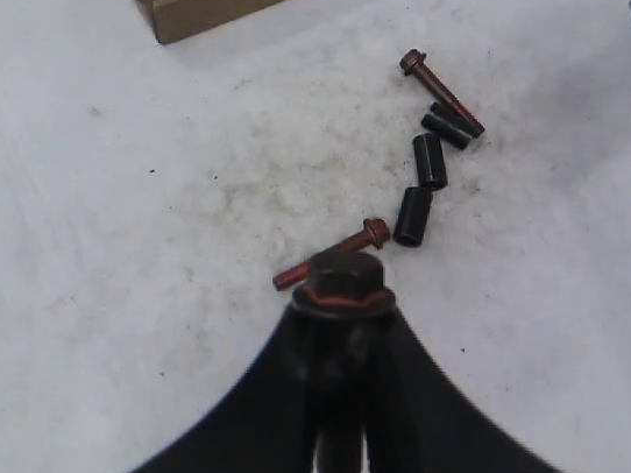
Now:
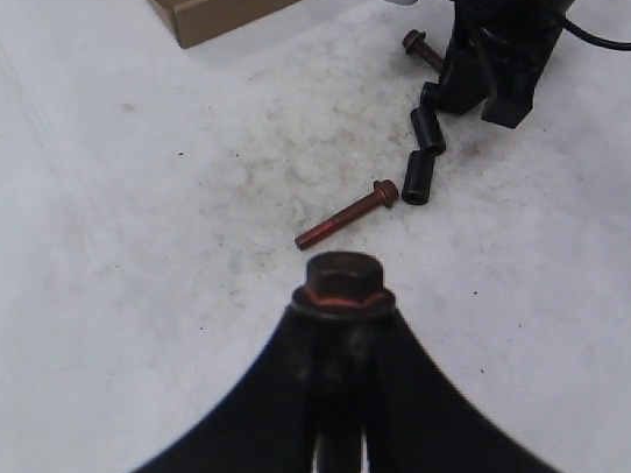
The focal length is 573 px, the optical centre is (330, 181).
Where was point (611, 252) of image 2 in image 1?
[611, 312]
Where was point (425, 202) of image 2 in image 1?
[418, 244]
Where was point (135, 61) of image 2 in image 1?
[108, 55]
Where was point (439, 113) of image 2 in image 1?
[443, 142]
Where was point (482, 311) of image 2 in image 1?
[469, 372]
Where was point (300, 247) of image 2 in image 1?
[278, 287]
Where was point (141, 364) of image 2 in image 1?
[93, 414]
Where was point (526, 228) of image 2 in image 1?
[524, 280]
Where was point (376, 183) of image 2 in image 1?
[366, 221]
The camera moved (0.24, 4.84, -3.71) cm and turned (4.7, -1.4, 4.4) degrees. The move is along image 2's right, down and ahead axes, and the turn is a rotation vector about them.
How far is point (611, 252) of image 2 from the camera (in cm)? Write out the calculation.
Match in image 1: (611, 312)
Lens distortion: small
Without the rotation = (611, 312) rotated by (-4.7, 1.4, -4.4) degrees = (646, 341)
Parallax in y = 341 - 252 = 89 px
Pixels from centre = 341 - 181 = 160 px
Depth = (focal length * move down - pixels from centre * move ahead) / parallax = (573 * 4.84 - 160 * (-3.71)) / 89 = (2773.32 - (-593.6)) / 89 = 3366.92 / 89 = 37.8 cm
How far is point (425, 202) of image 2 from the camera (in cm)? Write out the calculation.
Match in image 1: (418, 244)
Lens distortion: small
Without the rotation = (418, 244) rotated by (-4.7, 1.4, -4.4) degrees = (440, 285)
Parallax in y = 285 - 202 = 83 px
Pixels from centre = 285 - 181 = 104 px
Depth = (focal length * move down - pixels from centre * move ahead) / parallax = (573 * 4.84 - 104 * (-3.71)) / 83 = (2773.32 - (-385.84)) / 83 = 3159.16 / 83 = 38.1 cm
